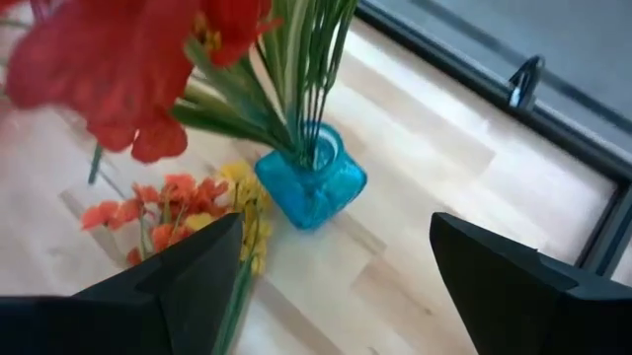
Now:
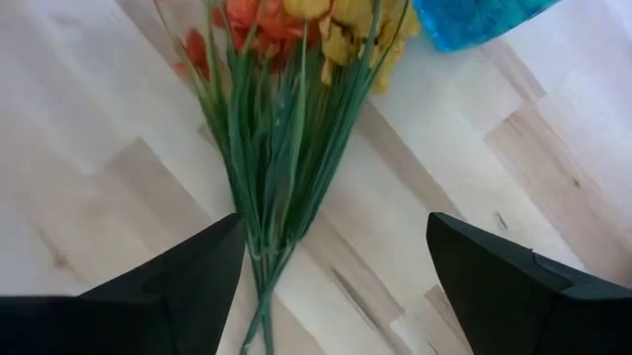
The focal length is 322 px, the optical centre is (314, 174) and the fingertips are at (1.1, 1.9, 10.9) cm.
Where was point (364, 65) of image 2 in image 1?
[238, 259]
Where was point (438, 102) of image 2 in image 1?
[311, 266]
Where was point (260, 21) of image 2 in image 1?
[173, 238]
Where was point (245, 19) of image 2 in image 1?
[163, 239]
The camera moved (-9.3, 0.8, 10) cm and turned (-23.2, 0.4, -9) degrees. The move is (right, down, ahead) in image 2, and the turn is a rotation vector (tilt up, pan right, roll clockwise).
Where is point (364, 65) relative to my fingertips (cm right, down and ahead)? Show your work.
In image 1: (238, 259)
Lens distortion: small
Without the rotation = (238, 259) rotated by (23.2, -0.4, 9) degrees = (235, 114)
Disparity in x = 235 - 364 = -129 px
Pixels from centre = 235 - 314 = -79 px
Depth = (focal length · move right - pixels from centre · move ahead) / disparity = (322 · (-9.3) - (-79) · 10) / (-129) = (-2994.6 - (-790)) / (-129) = -2204.6 / (-129) = 17.1 cm
Right of the camera = (x - centre x) · depth / focal length = (364 - 314) · 17.1 / 322 = 2.7 cm
Down from the camera = (y - centre y) · depth / focal length = (65 - 174) · 17.1 / 322 = -5.8 cm
Offset = (right, down, depth) - fingertips = (2.7, -5.8, 17.1) - (1.1, 1.9, 10.9) = (1.6, -7.7, 6.2) cm
If I closed now, would that point be between the fingertips? no
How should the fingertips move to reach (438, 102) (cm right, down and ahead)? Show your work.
In image 1: (311, 266)
Lens distortion: small
Without the rotation = (311, 266) rotated by (23.2, -0.4, 9) degrees = (305, 132)
Disparity in x = 305 - 438 = -133 px
Pixels from centre = 305 - 314 = -9 px
Depth = (focal length · move right - pixels from centre · move ahead) / disparity = (322 · (-9.3) - (-9) · 10) / (-133) = (-2994.6 - (-90)) / (-133) = -2904.6 / (-133) = 21.8 cm
Right of the camera = (x - centre x) · depth / focal length = (438 - 314) · 21.8 / 322 = 8.4 cm
Down from the camera = (y - centre y) · depth / focal length = (102 - 174) · 21.8 / 322 = -4.9 cm
Offset = (right, down, depth) - fingertips = (8.4, -4.9, 21.8) - (1.1, 1.9, 10.9) = (7.3, -6.8, 10.9) cm
If I closed now, would that point be between the fingertips? no
